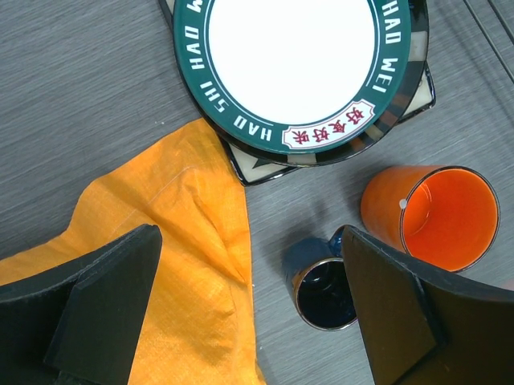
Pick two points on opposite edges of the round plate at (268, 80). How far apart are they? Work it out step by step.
Actual size ≈ 18.6 cm
Edges: (185, 79), (401, 79)
Size in the image = 401 − 185 = 216 px
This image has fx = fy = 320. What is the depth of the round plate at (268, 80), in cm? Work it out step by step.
Distance from the camera = focal length × actual size ÷ size in the image = 320 × 18.6 ÷ 216 = 27.6 cm
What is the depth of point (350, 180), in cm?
32.6
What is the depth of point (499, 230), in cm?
35.2
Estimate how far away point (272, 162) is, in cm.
27.8
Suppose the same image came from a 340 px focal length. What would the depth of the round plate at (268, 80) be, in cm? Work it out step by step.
Distance from the camera = focal length × actual size ÷ size in the image = 340 × 18.6 ÷ 216 = 29.3 cm
